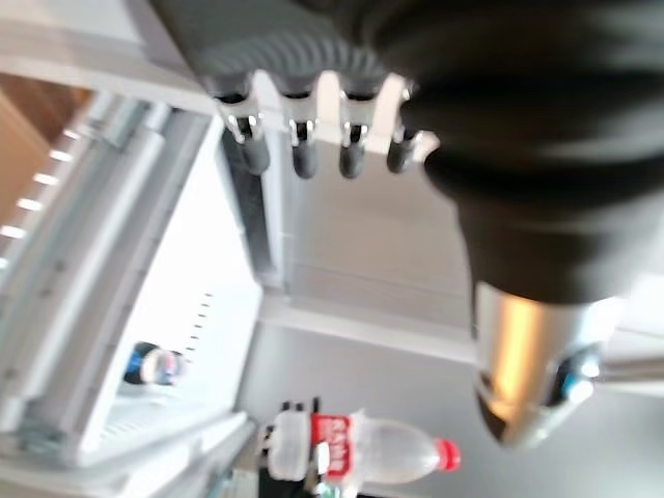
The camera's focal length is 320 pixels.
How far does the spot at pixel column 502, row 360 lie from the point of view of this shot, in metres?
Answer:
0.098 m
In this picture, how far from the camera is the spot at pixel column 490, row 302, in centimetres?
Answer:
8.6 cm
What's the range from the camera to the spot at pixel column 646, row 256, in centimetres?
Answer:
6.6 cm
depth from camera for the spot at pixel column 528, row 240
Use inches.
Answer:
2.7 in
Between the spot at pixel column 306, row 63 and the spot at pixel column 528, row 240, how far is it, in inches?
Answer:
2.4 in
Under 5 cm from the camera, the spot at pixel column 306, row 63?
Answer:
nope
